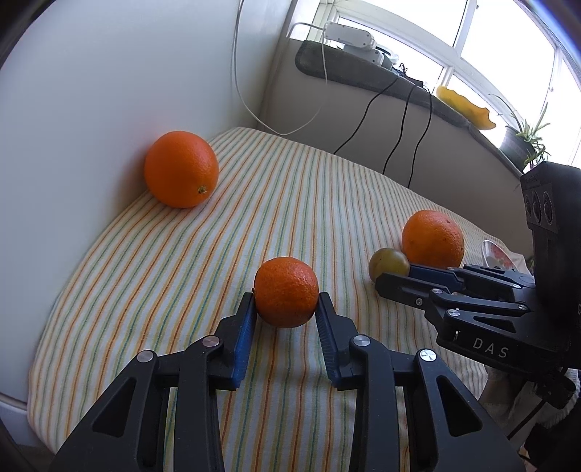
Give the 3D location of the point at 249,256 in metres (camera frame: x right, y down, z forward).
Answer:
(-0.026, 0.011, 0.157)

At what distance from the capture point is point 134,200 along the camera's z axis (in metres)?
0.17

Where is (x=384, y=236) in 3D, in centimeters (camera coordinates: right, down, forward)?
(10.5, -0.5, 22.3)

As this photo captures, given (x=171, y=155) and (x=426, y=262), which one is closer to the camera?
(x=171, y=155)

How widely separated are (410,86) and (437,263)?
403 mm

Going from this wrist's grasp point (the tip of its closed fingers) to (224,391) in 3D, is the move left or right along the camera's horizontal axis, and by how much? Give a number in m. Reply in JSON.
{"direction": "left", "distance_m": 0.031}

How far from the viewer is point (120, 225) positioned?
14.2cm

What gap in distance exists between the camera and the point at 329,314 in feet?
0.32

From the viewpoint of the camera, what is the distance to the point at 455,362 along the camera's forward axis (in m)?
0.13

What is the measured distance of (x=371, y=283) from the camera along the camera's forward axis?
0.17 metres

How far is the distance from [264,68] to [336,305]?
0.44m

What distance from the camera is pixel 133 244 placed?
13.6 centimetres

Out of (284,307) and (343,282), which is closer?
(284,307)

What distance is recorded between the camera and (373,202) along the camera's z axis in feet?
0.86

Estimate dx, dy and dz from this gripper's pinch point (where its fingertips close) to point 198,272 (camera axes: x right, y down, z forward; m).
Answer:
(-0.057, -0.014, 0.007)

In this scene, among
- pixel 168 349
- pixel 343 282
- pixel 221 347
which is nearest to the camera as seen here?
pixel 221 347

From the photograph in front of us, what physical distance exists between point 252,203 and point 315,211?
2.42 inches

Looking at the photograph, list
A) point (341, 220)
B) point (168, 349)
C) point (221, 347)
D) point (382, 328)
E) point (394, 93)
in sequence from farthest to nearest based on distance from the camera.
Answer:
point (394, 93) → point (341, 220) → point (382, 328) → point (168, 349) → point (221, 347)

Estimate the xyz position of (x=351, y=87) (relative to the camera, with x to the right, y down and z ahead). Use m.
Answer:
(0.135, -0.317, 0.368)

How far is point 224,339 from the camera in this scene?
78 millimetres

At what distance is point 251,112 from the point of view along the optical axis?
385mm

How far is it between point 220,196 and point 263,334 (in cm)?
13.1

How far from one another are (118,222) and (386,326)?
0.22m

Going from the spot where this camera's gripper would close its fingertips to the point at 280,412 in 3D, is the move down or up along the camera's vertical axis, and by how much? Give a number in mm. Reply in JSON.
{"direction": "down", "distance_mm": 53}

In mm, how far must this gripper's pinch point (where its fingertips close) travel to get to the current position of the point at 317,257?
54

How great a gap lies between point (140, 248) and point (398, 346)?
199mm

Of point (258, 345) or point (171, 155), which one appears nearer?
point (258, 345)
